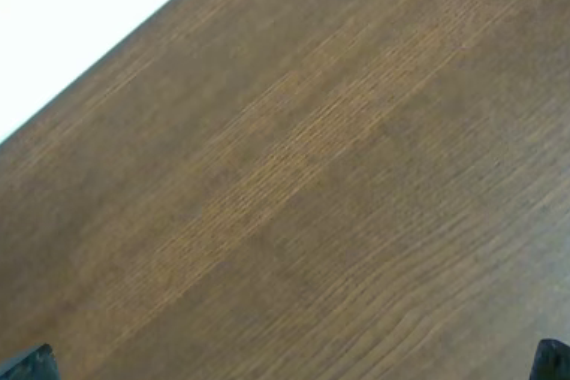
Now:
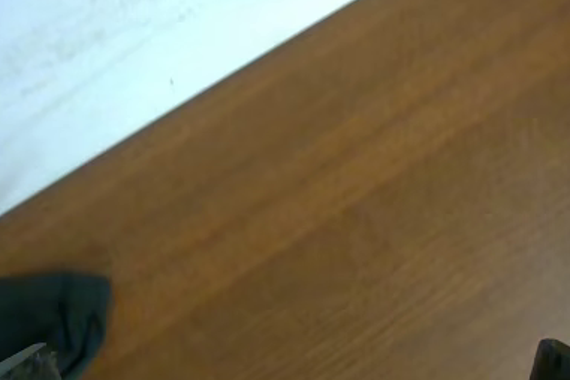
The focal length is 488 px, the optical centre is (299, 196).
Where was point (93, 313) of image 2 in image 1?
out of view
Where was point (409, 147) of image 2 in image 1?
[329, 140]
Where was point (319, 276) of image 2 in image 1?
[223, 333]
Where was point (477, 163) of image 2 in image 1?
[426, 151]
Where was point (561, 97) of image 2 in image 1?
[538, 39]
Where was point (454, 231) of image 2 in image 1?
[399, 251]
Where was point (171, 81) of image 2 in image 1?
out of view
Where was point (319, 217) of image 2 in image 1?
[216, 253]
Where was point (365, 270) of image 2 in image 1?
[284, 319]
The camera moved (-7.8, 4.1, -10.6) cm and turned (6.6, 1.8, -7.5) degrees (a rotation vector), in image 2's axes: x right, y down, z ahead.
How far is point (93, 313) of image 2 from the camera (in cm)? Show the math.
Match in image 1: out of view, so can't triangulate
Depth ≈ 35.0 cm
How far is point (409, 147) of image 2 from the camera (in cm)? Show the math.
Match in image 1: (329, 140)
Lens distortion: small
Without the rotation = (329, 140) rotated by (-6.6, -1.8, 7.5) degrees = (317, 200)
Disparity in x = 317 − 409 = -92 px
Pixels from centre = 317 − 299 = 18 px
Depth = (focal length × move right − pixels from centre × move ahead) / disparity = (488 × (-7.8) − 18 × (-10.6)) / (-92) = (-3806.4 − (-190.8)) / (-92) = -3615.6 / (-92) = 39.3 cm
